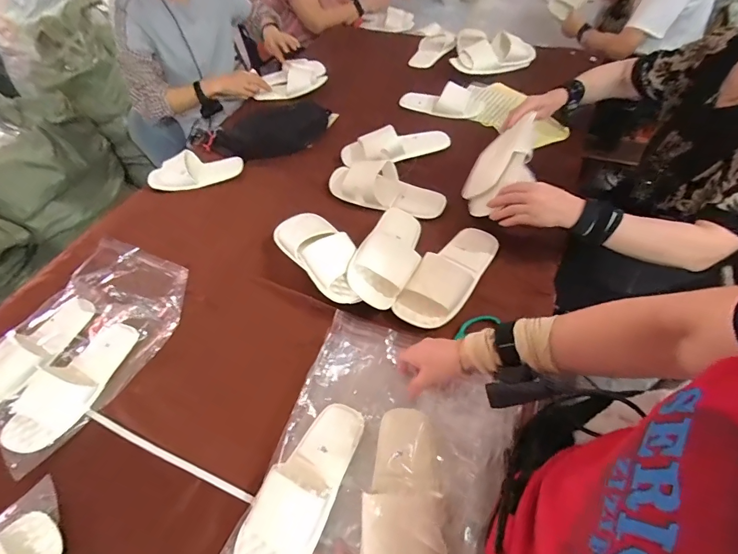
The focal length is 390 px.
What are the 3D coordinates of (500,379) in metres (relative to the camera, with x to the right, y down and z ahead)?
(0.153, 0.119, 0.448)

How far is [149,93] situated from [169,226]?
18.41 inches

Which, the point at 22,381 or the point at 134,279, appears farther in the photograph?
the point at 134,279

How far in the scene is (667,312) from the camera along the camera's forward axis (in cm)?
36.5

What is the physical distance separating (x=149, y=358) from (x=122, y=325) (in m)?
0.101

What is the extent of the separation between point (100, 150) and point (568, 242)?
179.3cm

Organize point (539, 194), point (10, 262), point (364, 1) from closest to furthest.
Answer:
point (539, 194) → point (10, 262) → point (364, 1)

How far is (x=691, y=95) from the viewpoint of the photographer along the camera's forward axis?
0.892 m

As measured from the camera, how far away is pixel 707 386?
0.246 metres

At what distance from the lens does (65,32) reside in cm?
203.3

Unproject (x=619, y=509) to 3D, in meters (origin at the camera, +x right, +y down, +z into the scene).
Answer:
(0.156, 0.144, 0.240)

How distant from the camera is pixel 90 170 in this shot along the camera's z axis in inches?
61.17

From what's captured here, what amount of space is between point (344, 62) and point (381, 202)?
0.740 m

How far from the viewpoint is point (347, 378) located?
60.1 centimetres

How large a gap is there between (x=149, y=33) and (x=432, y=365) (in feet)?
4.145

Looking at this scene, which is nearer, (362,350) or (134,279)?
(362,350)

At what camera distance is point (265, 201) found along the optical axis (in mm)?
953

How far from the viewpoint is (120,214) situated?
0.933 meters

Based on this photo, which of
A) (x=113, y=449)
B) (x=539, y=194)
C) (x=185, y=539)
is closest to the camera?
(x=185, y=539)

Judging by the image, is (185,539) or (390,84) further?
(390,84)

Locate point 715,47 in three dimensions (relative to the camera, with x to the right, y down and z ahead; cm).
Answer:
(72.4, -48.0, 80.6)

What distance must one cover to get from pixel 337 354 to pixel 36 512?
1.474ft

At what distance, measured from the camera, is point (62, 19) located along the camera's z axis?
206.3 centimetres
